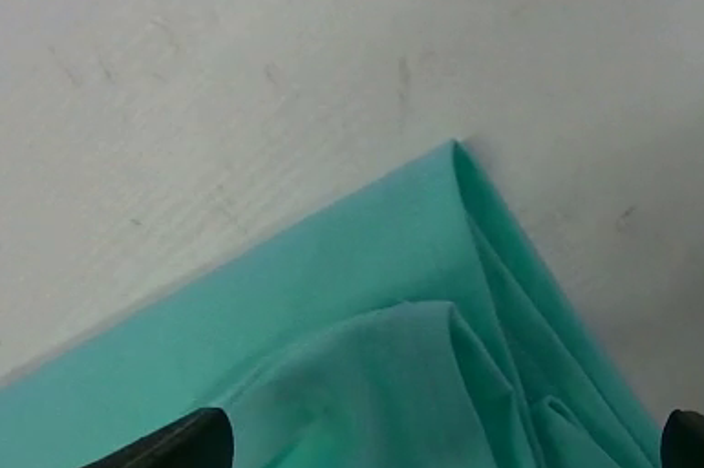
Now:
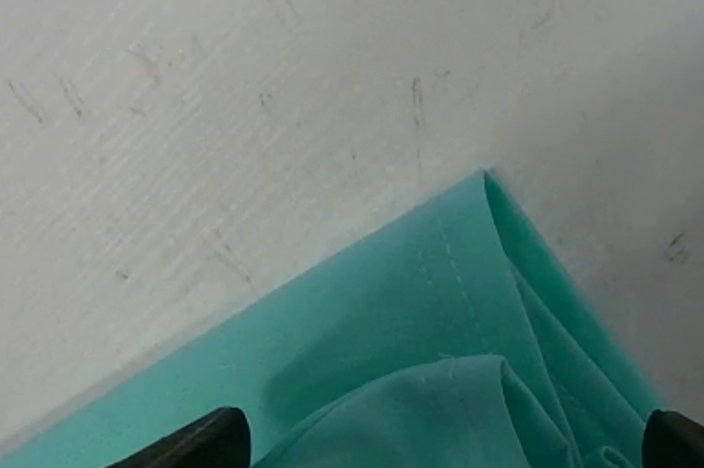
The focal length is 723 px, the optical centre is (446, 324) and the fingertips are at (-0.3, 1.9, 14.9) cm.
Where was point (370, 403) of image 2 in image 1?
[336, 342]
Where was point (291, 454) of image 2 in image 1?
[266, 386]
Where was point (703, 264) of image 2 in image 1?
[650, 236]
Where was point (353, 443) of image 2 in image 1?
[320, 378]
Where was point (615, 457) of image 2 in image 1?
[559, 407]
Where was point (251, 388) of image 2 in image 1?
[237, 329]
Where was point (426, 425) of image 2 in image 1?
[384, 365]
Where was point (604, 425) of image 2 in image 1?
[550, 376]
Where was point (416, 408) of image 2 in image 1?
[375, 349]
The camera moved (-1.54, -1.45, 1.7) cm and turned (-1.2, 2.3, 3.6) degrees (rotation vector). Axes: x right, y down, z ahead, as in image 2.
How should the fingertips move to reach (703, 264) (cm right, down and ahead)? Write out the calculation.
In image 1: (650, 236)
Lens distortion: small
With the camera's turn undone = (650, 236) rotated by (1.2, -2.3, -3.6) degrees = (613, 210)
Shift in x = 613 - 703 = -90 px
Pixels from centre = 613 - 446 = 167 px
Depth = (focal length * move right - pixels from centre * move ahead) / shift = (723 * (-1.54) - 167 * 1.7) / (-90) = (-1113.42 - 283.9) / (-90) = -1397.32 / (-90) = 15.5 cm
Right of the camera = (x - centre x) * depth / focal length = (703 - 446) * 15.5 / 723 = 5.5 cm
Down from the camera = (y - centre y) * depth / focal length = (264 - 324) * 15.5 / 723 = -1.3 cm
From the fingertips = (right, down, depth) - fingertips = (5.5, -1.3, 15.5) - (-0.3, 1.9, 14.9) = (5.8, -3.2, 0.6) cm
Would the fingertips close on that exact spot? no
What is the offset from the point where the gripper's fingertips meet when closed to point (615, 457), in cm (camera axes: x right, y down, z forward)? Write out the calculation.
In image 1: (559, 407)
Lens distortion: small
With the camera's turn undone = (559, 407) rotated by (1.2, -2.3, -3.6) degrees = (534, 385)
Shift in x = 534 - 615 = -81 px
Pixels from centre = 534 - 446 = 88 px
Depth = (focal length * move right - pixels from centre * move ahead) / shift = (723 * (-1.54) - 88 * 1.7) / (-81) = (-1113.42 - 149.6) / (-81) = -1263.02 / (-81) = 15.6 cm
Right of the camera = (x - centre x) * depth / focal length = (615 - 446) * 15.6 / 723 = 3.6 cm
Down from the camera = (y - centre y) * depth / focal length = (457 - 324) * 15.6 / 723 = 2.9 cm
From the fingertips = (right, down, depth) - fingertips = (3.6, 2.9, 15.6) - (-0.3, 1.9, 14.9) = (3.9, 1.0, 0.7) cm
Would the fingertips close on that exact spot? maybe
